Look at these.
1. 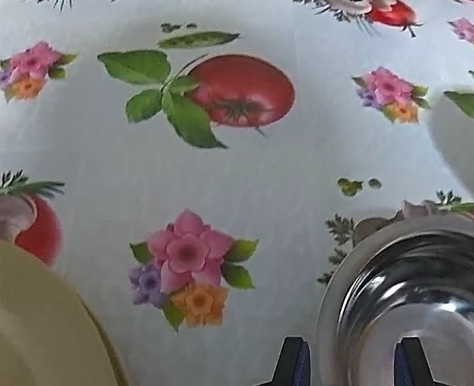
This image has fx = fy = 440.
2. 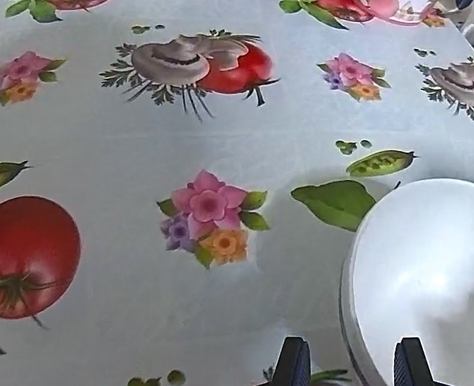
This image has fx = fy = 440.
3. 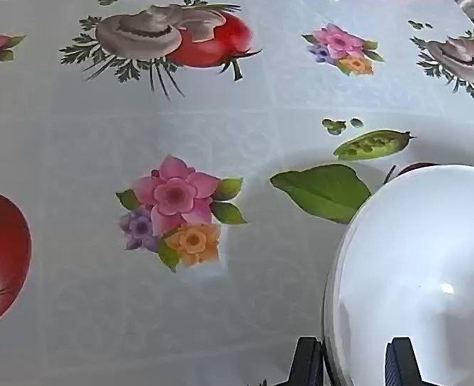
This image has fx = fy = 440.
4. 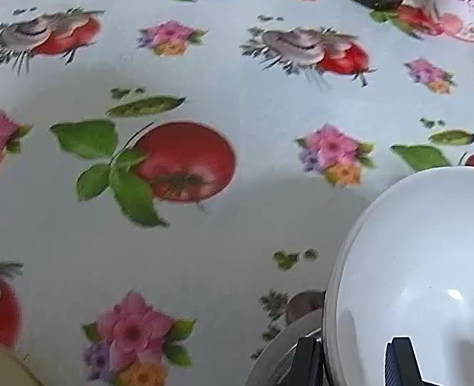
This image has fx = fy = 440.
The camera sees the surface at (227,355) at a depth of twenty-one centimetres.
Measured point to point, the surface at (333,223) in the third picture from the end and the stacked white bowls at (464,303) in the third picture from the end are nine centimetres apart.
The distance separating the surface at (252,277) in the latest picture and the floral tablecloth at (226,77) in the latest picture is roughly seventeen centimetres.
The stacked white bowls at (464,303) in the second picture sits seventeen centimetres from the camera.
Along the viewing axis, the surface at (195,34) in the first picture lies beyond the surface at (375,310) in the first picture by eleven centimetres.
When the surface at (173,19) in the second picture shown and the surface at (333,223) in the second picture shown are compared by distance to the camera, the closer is the surface at (333,223) in the second picture shown.
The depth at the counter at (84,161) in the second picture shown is twenty-four centimetres.
